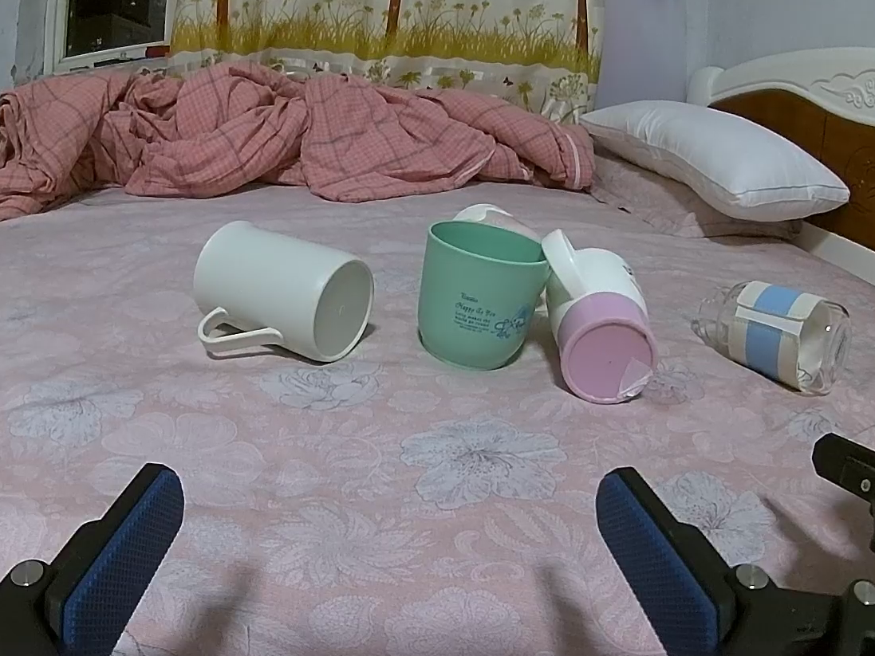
Q: Working left-to-right across the frame, which of the green cup and the white mug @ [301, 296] gets handled last, the white mug or the green cup?
A: The green cup
Q: If this photo were mirrored horizontally, which would appear on the right, the green cup or the white mug?
A: The white mug
